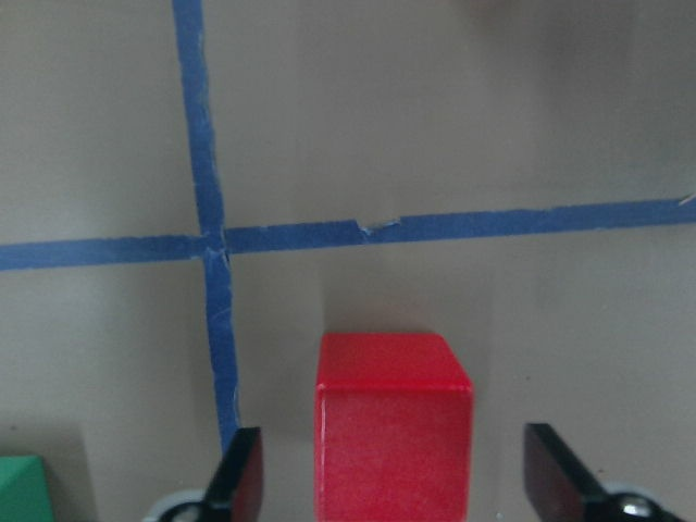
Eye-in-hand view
Estimate the straight-line distance from the gripper tips to the red block. (Unit: cm)
1.8 centimeters.
